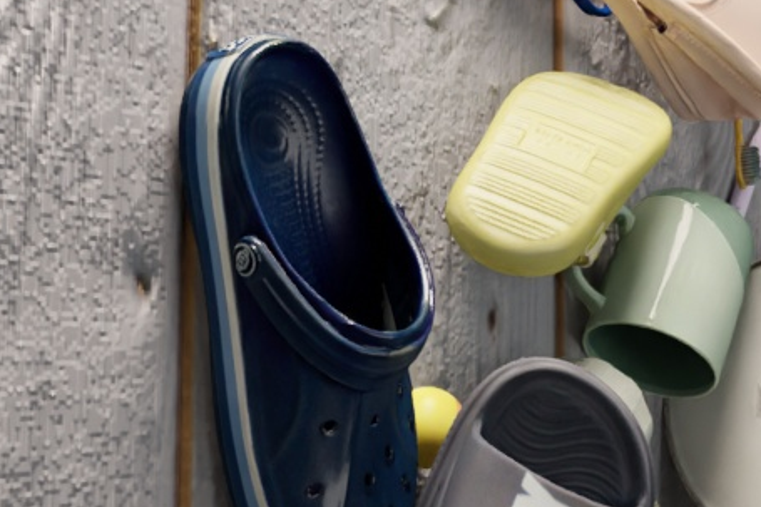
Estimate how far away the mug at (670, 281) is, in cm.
92.3
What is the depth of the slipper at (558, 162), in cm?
84.0
